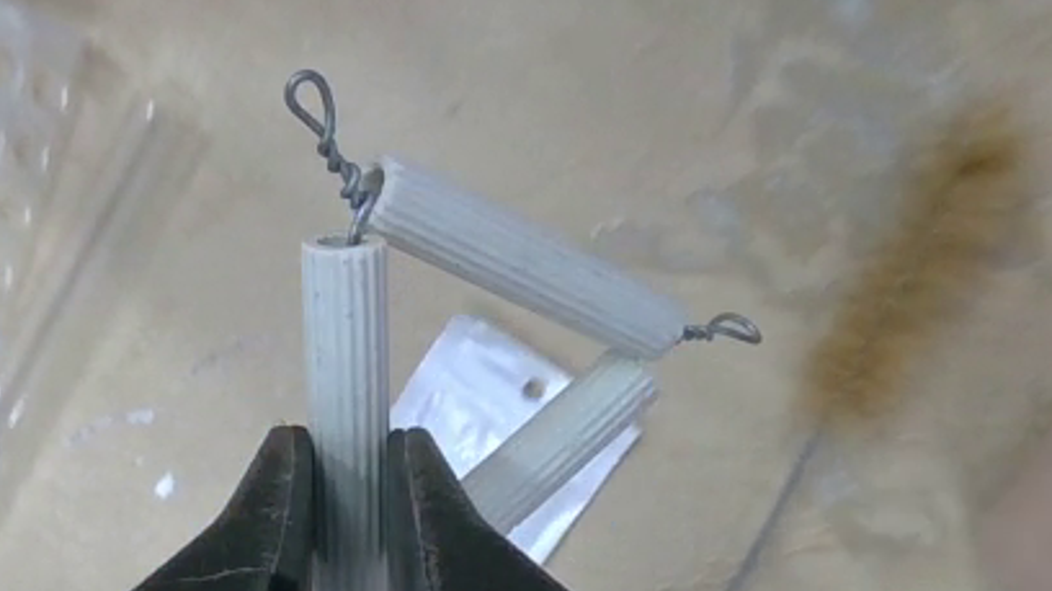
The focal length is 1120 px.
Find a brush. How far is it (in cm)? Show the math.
Position in the image: (960, 205)
Opposite edges: (810, 351), (901, 399)
Apparent size = sqrt((901 - 810)^2 + (399 - 351)^2) = 103 px
True size: about 2.6 cm
Depth = focal length * true size / apparent size = 1120 * 2.6 / 103 = 28.3 cm
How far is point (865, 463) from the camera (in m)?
0.294
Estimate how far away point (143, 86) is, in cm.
33.3
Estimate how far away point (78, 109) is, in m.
0.337
